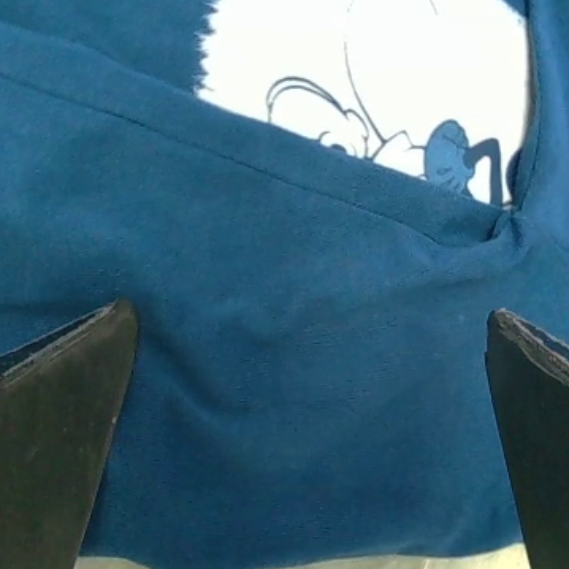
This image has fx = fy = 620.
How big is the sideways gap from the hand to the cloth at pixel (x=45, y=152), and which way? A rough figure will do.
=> left 0.06 m
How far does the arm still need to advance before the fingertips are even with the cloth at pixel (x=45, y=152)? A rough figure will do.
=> approximately 0.03 m
